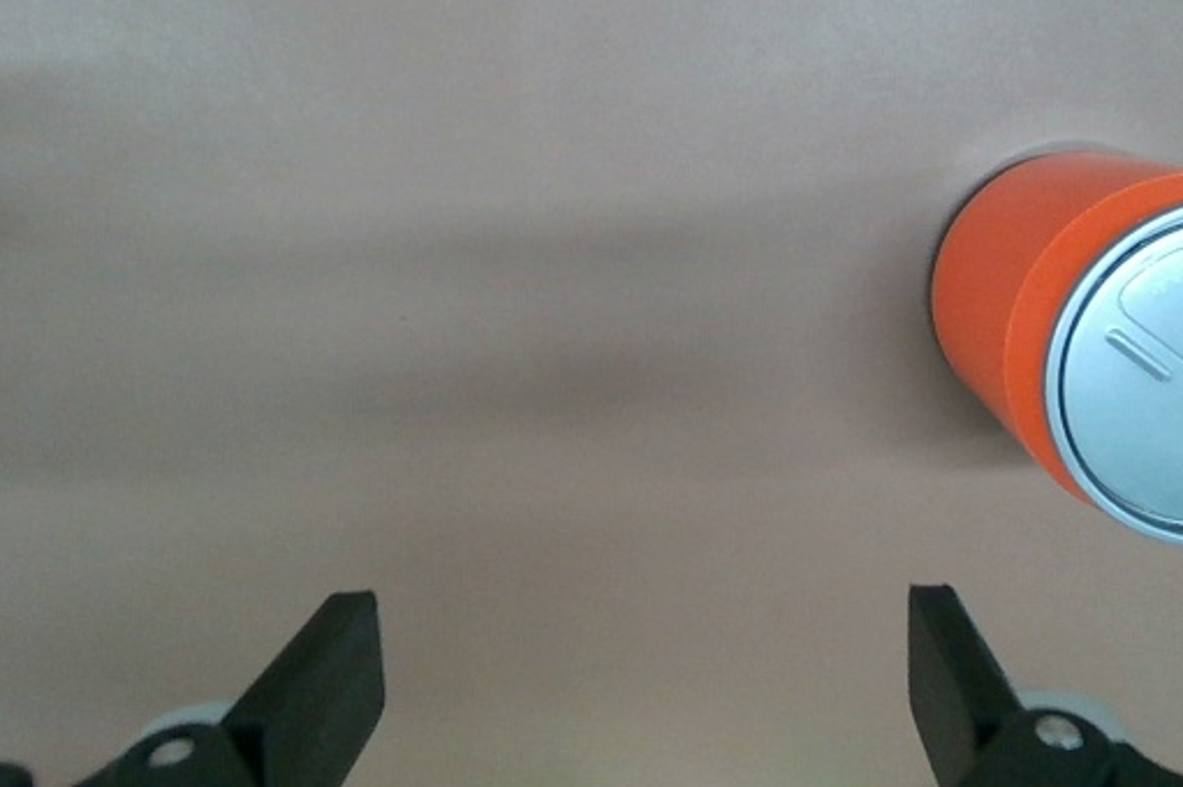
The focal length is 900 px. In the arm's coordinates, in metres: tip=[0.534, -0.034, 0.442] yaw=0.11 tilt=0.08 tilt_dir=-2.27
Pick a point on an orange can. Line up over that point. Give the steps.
Orange can: at (1047, 306)
Where the gripper would land: (722, 247)
Error right in the image ≈ 0.157 m
Error up in the image ≈ -0.001 m
Image right, in the arm's axes = (cos(yaw), sin(yaw)) = (cos(0.11), sin(0.11)) = (0.994, 0.110)
Image up, in the arm's axes = (-sin(yaw), cos(yaw)) = (-0.110, 0.994)
Move = error right × image right + error up × image up = 0.157 × (0.994, 0.110) + (-0.001) × (-0.110, 0.994) = (0.156, 0.016) m
Goal = tip + move = (0.534, -0.034) + (0.156, 0.016) = (0.690, -0.018) m
Distance to move = √(0.156² + 0.016²) = 0.157 m
Lined up before moving (within 0.02 m)? 0.157 ≥ 0.02, so no
